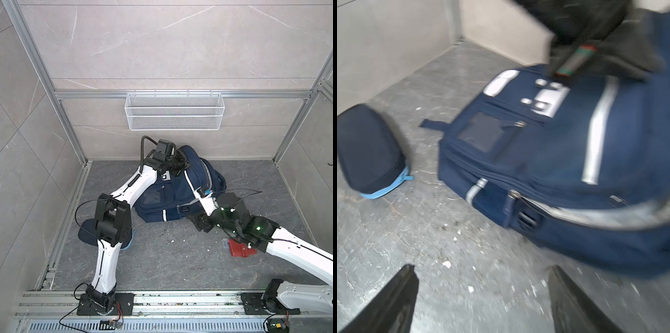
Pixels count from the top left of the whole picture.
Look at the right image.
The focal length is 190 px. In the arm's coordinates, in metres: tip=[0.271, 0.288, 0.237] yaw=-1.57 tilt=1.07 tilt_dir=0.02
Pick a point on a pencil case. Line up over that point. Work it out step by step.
Pencil case: at (368, 150)
Where the gripper would land: (493, 294)
Gap right in the picture: about -0.252 m
Gap up in the picture: about 0.230 m
Picture right, in the arm's axes = (cos(yaw), sin(yaw)) = (cos(-1.57), sin(-1.57)) = (0.001, -1.000)
Picture up, in the arm's axes = (-sin(yaw), cos(yaw)) = (1.000, 0.001)
Move = gap right * picture right + gap up * picture up = -0.252 * (0.001, -1.000) + 0.230 * (1.000, 0.001) = (0.230, 0.252) m
New position = tip + move = (0.271, 0.288) + (0.230, 0.252) = (0.501, 0.540) m
Length of the move = sqrt(0.230^2 + 0.252^2) = 0.341 m
Lined up before moving (within 0.02 m)? 0.341 >= 0.02, so no
